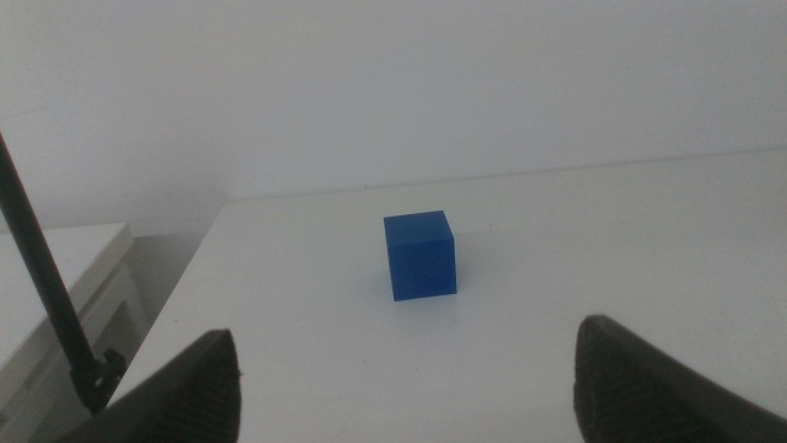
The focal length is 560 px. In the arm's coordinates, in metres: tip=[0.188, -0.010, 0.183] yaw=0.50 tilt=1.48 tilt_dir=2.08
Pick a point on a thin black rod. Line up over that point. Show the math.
Thin black rod: pixel (44, 277)
Going straight down, the gripper lands: below the image
Offset right in the image ≈ -0.268 m
Offset up in the image ≈ 0.255 m
Image right, in the arm's axes = (cos(yaw), sin(yaw)) = (cos(0.50), sin(0.50)) = (0.878, 0.479)
Image up, in the arm's axes = (-sin(yaw), cos(yaw)) = (-0.479, 0.878)
Move = offset right * image right + offset up * image up = -0.268 * (0.878, 0.479) + 0.255 * (-0.479, 0.878) = (-0.357, 0.096) m
Target = tip + move = (0.188, -0.010) + (-0.357, 0.096) = (-0.169, 0.086) m
Length of the move = sqrt((-0.357)^2 + 0.096^2) = 0.370 m
Already lined up (within 0.02 m)? 0.370 >= 0.02, so no
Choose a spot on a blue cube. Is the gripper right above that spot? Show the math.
Blue cube: pixel (419, 255)
Going straight down, the gripper lands: below the image
Offset right in the image ≈ 0.005 m
Offset up in the image ≈ 0.271 m
Image right, in the arm's axes = (cos(yaw), sin(yaw)) = (cos(0.50), sin(0.50)) = (0.878, 0.479)
Image up, in the arm's axes = (-sin(yaw), cos(yaw)) = (-0.479, 0.878)
Move = offset right * image right + offset up * image up = 0.005 * (0.878, 0.479) + 0.271 * (-0.479, 0.878) = (-0.125, 0.240) m
Target = tip + move = (0.188, -0.010) + (-0.125, 0.240) = (0.063, 0.230) m
Length of the move = sqrt((-0.125)^2 + 0.240^2) = 0.271 m
Lined up (within 0.02 m)? 0.271 >= 0.02, so no
